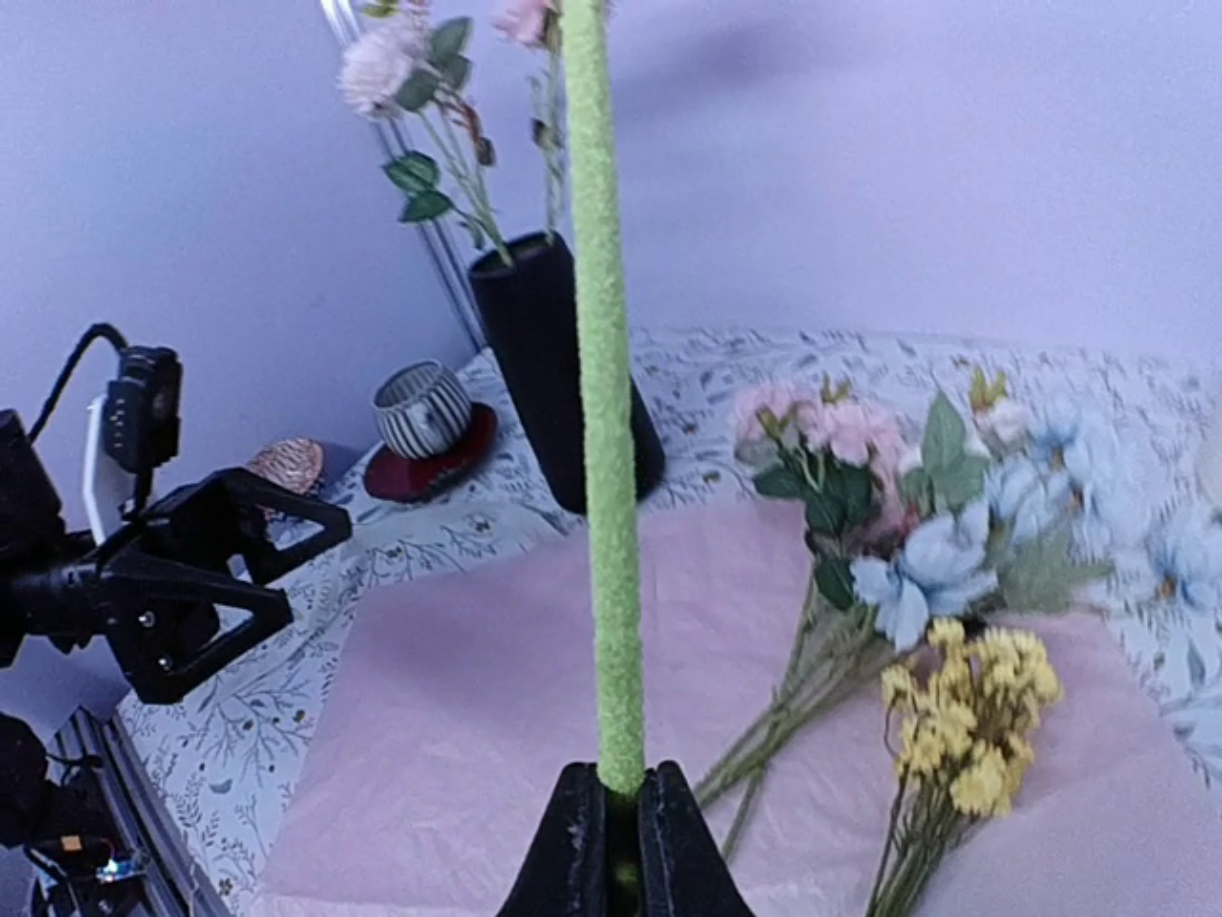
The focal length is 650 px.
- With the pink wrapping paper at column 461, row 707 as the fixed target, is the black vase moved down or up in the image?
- down
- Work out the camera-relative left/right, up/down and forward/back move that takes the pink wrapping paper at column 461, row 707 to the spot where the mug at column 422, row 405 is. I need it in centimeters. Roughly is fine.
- 8 cm left; 21 cm up; 21 cm forward
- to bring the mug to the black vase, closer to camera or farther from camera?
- closer
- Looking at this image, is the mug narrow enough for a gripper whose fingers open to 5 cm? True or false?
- false
